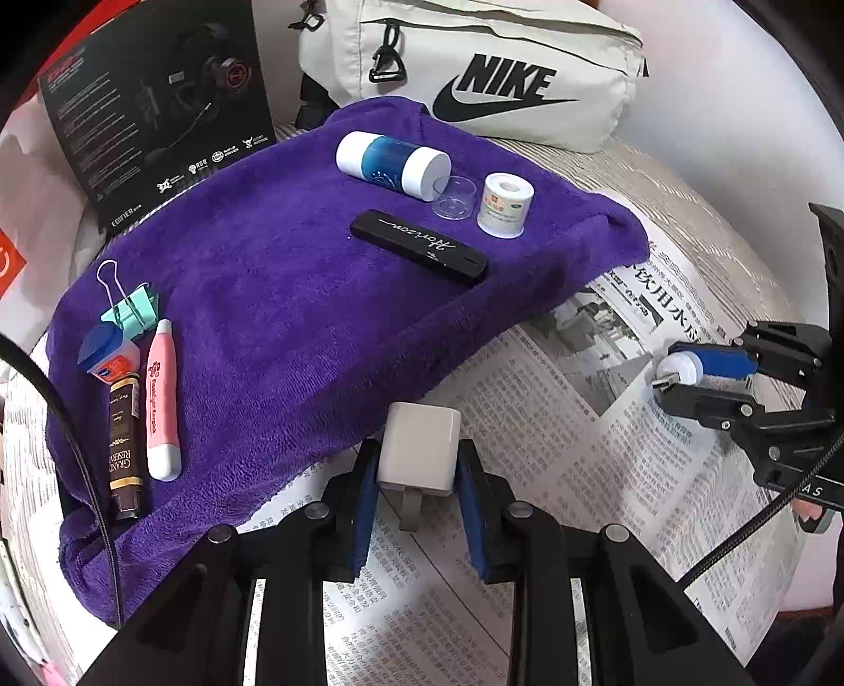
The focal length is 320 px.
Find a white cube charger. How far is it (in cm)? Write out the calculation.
Location: (421, 430)
Opposite edges: (378, 463), (454, 472)
Span in pixels = √((454 − 378)² + (472 − 463)²) = 77 px
Physical span ≈ 2.5 cm
Depth = focal length × physical span / span in pixels = 320 × 2.5 / 77 = 10.4 cm
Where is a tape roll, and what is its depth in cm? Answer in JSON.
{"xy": [505, 205], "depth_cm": 15.9}
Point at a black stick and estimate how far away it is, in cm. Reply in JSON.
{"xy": [420, 255], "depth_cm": 15.9}
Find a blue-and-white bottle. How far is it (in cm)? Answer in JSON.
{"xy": [393, 165], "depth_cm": 17.4}
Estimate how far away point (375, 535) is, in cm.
11.3
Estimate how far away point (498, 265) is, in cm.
16.9
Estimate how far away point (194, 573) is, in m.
0.050
